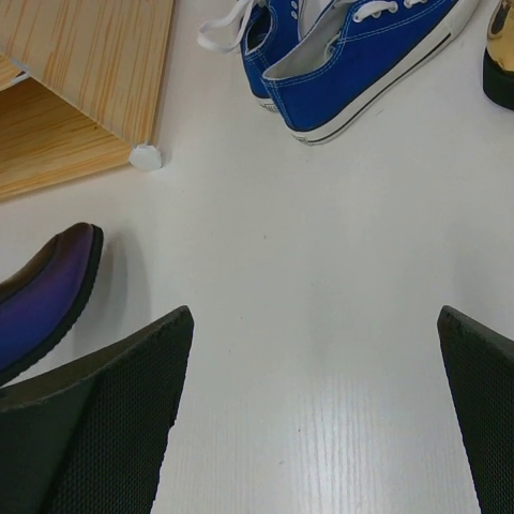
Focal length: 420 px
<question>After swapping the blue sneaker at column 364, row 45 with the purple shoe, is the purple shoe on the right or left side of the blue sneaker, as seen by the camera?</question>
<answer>Right.</answer>
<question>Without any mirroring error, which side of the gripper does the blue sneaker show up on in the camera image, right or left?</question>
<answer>Right.</answer>
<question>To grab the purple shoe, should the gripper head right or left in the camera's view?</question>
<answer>Left.</answer>
